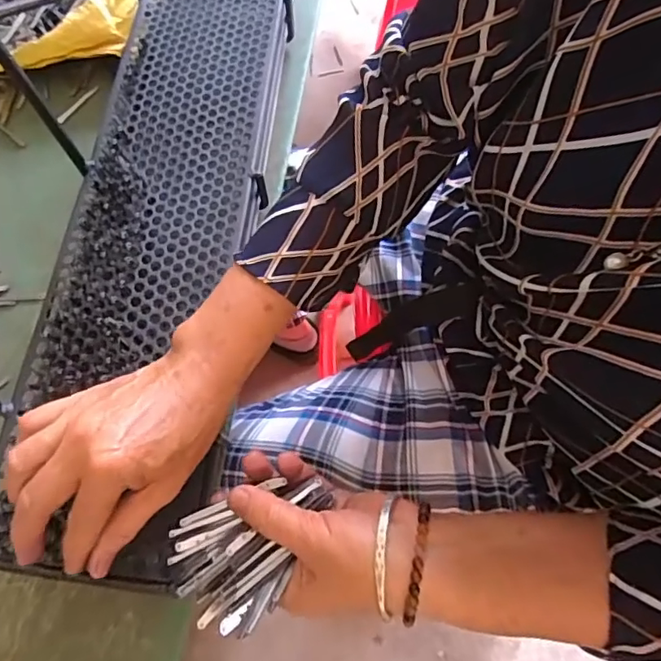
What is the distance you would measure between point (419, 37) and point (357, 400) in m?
0.32

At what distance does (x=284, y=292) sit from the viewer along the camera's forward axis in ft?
1.06

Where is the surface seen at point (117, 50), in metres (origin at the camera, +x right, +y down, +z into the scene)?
(-0.221, -0.290, 0.501)

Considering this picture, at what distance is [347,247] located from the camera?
333mm

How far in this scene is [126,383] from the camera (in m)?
0.31

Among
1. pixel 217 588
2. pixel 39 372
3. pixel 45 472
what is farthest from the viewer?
pixel 39 372

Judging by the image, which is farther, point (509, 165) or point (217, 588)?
point (217, 588)

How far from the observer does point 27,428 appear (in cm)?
30.3

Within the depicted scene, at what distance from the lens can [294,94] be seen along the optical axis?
1.755 feet

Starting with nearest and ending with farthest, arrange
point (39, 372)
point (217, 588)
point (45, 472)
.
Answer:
1. point (45, 472)
2. point (217, 588)
3. point (39, 372)

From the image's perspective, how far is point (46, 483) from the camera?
0.953 ft

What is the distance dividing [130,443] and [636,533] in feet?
0.92

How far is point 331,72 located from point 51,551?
50.44 inches

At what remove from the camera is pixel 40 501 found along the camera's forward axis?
11.48 inches

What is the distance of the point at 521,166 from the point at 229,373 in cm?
20.2

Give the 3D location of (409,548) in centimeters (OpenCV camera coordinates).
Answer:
(4.0, 11.0, 30.1)

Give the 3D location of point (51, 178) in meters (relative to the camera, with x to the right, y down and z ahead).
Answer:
(-0.284, -0.155, 0.507)

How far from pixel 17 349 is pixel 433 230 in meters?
0.38

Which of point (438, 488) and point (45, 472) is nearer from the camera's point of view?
point (45, 472)

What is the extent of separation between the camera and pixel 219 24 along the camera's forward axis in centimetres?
48.1

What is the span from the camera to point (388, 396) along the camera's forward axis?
495mm

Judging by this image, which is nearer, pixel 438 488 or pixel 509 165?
pixel 509 165
